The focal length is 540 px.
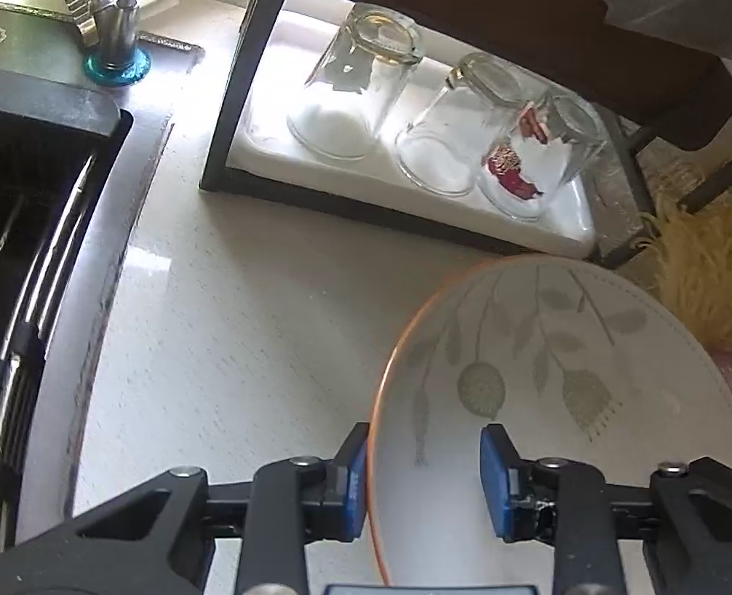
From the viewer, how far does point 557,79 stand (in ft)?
1.070

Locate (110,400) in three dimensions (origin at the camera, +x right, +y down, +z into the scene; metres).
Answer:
(-0.117, 0.045, 0.228)

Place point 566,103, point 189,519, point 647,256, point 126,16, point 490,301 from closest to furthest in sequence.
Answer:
point 189,519, point 490,301, point 126,16, point 566,103, point 647,256

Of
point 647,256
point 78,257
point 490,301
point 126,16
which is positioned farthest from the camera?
point 647,256

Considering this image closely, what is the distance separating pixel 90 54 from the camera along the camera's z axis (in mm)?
304

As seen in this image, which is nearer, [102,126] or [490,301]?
[490,301]

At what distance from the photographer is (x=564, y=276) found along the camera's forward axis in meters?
0.203

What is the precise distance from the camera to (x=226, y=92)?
23.6 cm

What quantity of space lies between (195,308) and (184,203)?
0.206 ft

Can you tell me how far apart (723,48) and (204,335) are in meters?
0.312

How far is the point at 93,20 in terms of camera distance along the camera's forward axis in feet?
0.964

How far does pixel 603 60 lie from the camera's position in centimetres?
30.9

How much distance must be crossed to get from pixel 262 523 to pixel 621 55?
1.137 ft

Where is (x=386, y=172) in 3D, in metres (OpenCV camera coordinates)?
(0.012, -0.078, 0.340)

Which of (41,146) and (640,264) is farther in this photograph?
(640,264)

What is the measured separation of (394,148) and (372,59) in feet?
0.216

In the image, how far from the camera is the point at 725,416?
198 mm

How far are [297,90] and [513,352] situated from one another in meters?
0.227

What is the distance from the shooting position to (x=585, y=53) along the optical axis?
306 mm

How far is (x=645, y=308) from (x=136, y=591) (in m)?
0.213

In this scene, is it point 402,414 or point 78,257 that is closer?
point 402,414

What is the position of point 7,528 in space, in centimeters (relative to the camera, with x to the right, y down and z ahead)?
(-16.2, 9.8, 18.8)

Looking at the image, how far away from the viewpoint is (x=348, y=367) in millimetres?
284
